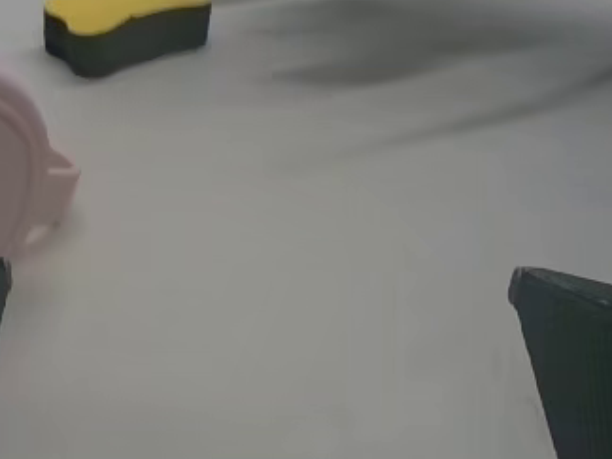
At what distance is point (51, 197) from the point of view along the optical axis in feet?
0.648

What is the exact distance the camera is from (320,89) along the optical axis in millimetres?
309

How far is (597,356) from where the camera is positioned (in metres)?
0.085

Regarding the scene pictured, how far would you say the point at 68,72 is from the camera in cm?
28.7

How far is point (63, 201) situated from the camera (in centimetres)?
20.2

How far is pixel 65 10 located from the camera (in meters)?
0.268

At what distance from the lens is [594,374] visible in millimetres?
86

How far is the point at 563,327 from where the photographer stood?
94 millimetres
